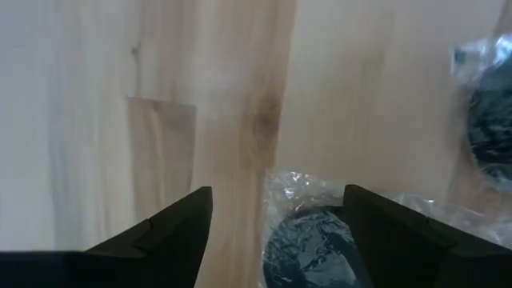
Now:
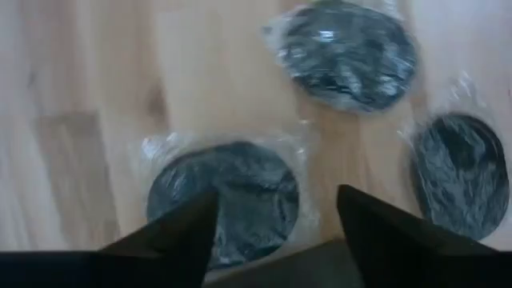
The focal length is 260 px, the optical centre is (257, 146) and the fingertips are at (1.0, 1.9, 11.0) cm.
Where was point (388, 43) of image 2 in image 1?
out of view
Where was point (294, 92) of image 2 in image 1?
[456, 165]
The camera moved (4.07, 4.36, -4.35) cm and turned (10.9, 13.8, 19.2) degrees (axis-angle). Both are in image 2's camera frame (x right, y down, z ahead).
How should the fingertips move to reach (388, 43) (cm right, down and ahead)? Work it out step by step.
In image 1: out of view, so can't triangulate
Estimated depth ≈ 19.1 cm
Right of the camera ≈ 9.7 cm
Down from the camera ≈ -7.7 cm
From the fingertips = (right, down, depth) - fingertips = (9.7, -7.7, 19.1) - (1.0, 1.9, 11.0) = (8.7, -9.6, 8.1) cm
Between the fingers? no
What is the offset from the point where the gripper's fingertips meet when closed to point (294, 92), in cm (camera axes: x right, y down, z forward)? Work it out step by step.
In image 1: (456, 165)
Lens distortion: small
Corrected for the turn = (456, 165) rotated by (-10.9, -13.8, -19.2) degrees = (376, 160)
Parallax in x = 376 - 294 = 82 px
Pixels from centre = 376 - 257 = 119 px
Depth = (focal length × move right - pixels from centre × move ahead) / parallax = (260 × 4.07 - 119 × (-4.35)) / 82 = (1058.2 - (-517.65)) / 82 = 1575.85 / 82 = 19.2 cm
Right of the camera = (x - centre x) × depth / focal length = (294 - 257) × 19.2 / 260 = 2.7 cm
Down from the camera = (y - centre y) × depth / focal length = (92 - 146) × 19.2 / 260 = -4.0 cm
From the fingertips = (right, down, depth) - fingertips = (2.7, -4.0, 19.2) - (1.0, 1.9, 11.0) = (1.7, -5.9, 8.2) cm
Between the fingers? no
